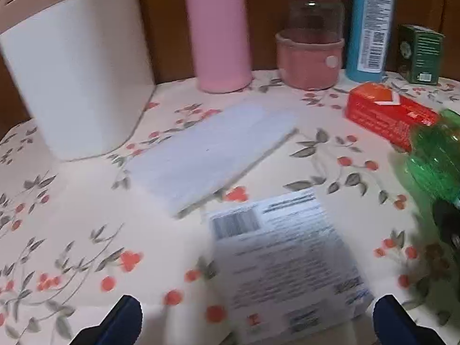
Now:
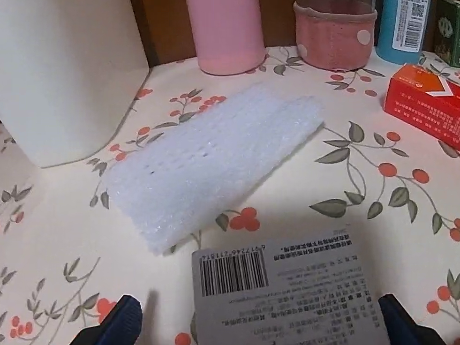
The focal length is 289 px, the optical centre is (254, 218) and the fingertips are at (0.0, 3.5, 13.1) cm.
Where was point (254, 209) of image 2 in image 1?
[244, 187]
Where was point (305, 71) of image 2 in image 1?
[284, 90]
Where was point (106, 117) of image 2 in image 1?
[122, 123]
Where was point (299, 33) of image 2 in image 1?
[280, 59]
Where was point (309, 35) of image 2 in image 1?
[288, 61]
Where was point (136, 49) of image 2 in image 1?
[145, 69]
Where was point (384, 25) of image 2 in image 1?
[351, 50]
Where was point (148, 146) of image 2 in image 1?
[160, 145]
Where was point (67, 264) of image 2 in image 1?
[93, 230]
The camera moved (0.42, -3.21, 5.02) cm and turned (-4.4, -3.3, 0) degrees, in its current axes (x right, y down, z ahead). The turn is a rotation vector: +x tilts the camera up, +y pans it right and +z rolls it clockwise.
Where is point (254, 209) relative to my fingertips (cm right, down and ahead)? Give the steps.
Match in image 1: (244, 187)
Lens distortion: small
Corrected for the turn = (244, 187) rotated by (4.4, 3.3, 0) degrees = (261, 164)
Parallax in y = 164 - 209 = -45 px
Pixels from centre = 164 - 218 = -54 px
Depth = (focal length * move down - pixels from centre * move ahead) / parallax = (289 * (-3.21) - (-54) * 5.02) / (-45) = (-927.69 - (-271.08)) / (-45) = -656.61 / (-45) = 14.6 cm
Right of the camera = (x - centre x) * depth / focal length = (254 - 254) * 14.6 / 289 = 0.0 cm
Down from the camera = (y - centre y) * depth / focal length = (209 - 218) * 14.6 / 289 = -0.5 cm
From the fingertips = (right, down, depth) - fingertips = (0.0, -0.5, 14.6) - (0.0, 3.5, 13.1) = (0.0, -4.0, 1.5) cm
If I closed now, would that point be between the fingertips? no
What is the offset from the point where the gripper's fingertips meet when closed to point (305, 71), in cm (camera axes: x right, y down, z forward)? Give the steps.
Match in image 1: (284, 90)
Lens distortion: too large to triangulate
Estimated depth ≈ 22.8 cm
Right of the camera ≈ 4.5 cm
Down from the camera ≈ -13.0 cm
From the fingertips = (right, down, depth) - fingertips = (4.5, -13.0, 22.8) - (0.0, 3.5, 13.1) = (4.5, -16.5, 9.7) cm
If I closed now, would that point be between the fingertips? no
